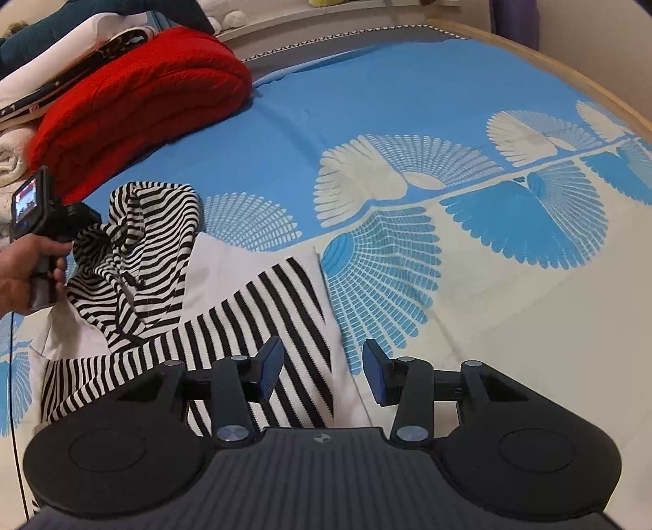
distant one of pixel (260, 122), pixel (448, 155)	pixel (260, 122)
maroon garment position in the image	no maroon garment in this image
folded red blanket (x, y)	(135, 106)
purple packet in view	no
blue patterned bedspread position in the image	(408, 102)
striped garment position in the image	(253, 314)
